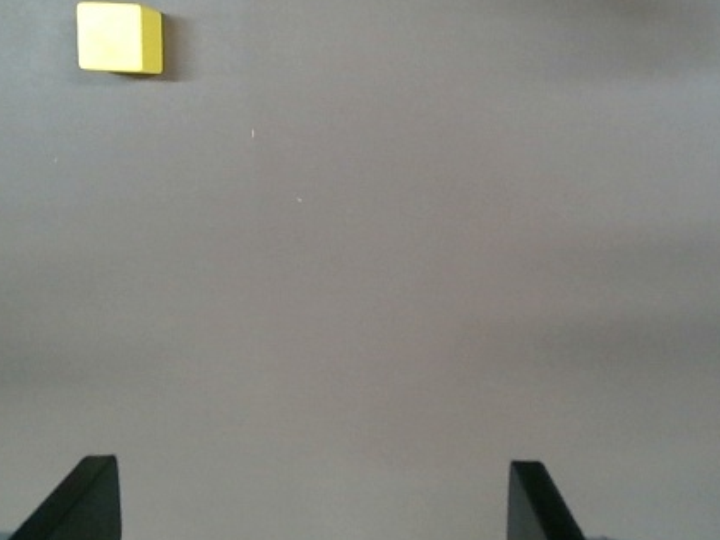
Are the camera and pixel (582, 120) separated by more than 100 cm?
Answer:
no
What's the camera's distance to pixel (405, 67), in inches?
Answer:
21.0
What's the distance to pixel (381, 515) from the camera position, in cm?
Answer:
63.5
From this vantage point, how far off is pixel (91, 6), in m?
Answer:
0.484
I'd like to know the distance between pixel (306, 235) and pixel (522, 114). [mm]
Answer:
207
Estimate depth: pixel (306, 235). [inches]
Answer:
22.5
